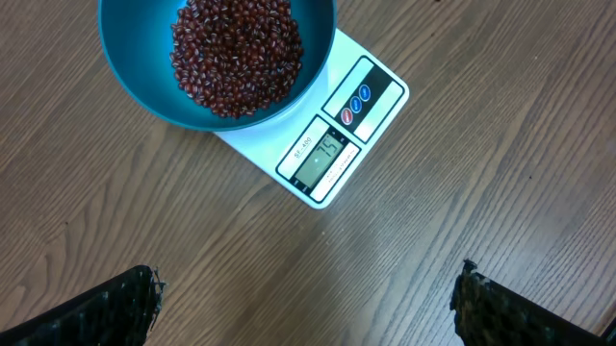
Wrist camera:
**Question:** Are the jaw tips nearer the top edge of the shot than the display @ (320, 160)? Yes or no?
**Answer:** No.

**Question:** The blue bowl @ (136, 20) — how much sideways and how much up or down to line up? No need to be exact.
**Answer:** 14 cm left, then 7 cm up.

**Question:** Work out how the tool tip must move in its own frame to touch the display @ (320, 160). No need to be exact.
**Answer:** 1 cm right, then 5 cm down, then 20 cm forward.

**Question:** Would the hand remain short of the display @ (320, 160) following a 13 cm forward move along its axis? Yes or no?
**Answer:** Yes.

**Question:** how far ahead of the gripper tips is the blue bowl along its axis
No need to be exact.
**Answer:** 21 cm.

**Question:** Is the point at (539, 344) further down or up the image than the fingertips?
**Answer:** Down.

